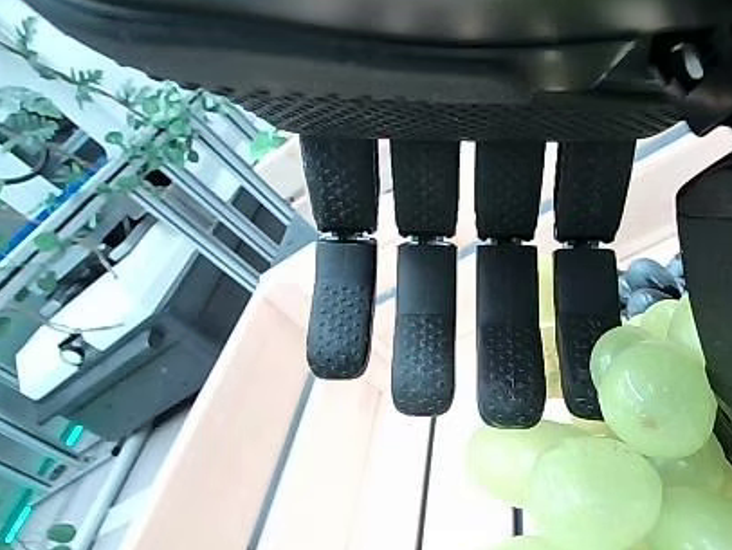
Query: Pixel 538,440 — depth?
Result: Around 0.126 m.
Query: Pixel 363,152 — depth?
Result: Around 0.120 m.
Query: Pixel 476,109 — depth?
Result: Around 0.077 m.
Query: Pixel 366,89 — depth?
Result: Around 0.065 m.
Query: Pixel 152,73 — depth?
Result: Around 0.068 m.
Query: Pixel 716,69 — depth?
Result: Around 0.055 m.
